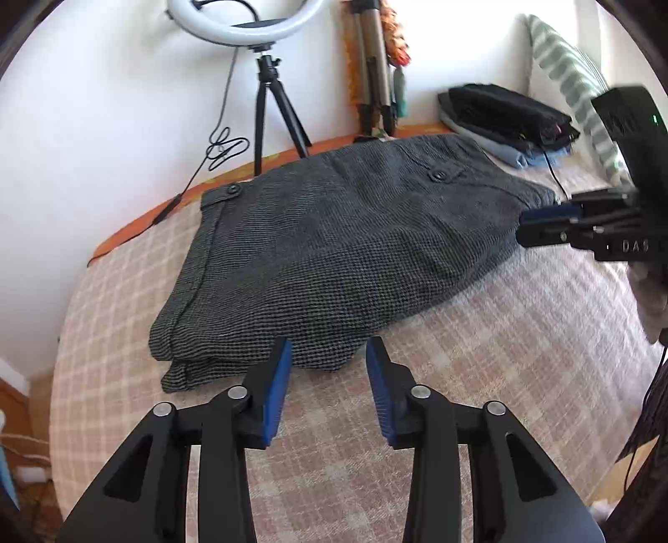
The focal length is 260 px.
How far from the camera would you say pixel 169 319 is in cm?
17.7

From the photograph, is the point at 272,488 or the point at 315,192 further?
the point at 315,192

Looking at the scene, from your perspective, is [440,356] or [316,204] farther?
[316,204]

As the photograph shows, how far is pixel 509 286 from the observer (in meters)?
0.198

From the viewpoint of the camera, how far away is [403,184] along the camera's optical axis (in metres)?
0.289

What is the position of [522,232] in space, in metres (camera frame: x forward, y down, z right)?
(0.138, -0.030, 0.130)

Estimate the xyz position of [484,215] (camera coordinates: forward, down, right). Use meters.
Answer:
(0.217, -0.060, 0.153)

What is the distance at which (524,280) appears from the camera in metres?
0.200

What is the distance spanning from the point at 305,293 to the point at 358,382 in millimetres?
74

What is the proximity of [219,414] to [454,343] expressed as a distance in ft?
0.559

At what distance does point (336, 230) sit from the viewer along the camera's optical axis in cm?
23.8

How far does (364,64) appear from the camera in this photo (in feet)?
1.110

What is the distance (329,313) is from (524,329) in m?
0.167

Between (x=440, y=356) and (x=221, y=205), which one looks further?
(x=221, y=205)

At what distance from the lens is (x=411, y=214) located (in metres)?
0.242

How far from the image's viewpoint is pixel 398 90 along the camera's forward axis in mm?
365

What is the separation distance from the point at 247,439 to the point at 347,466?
10.7cm
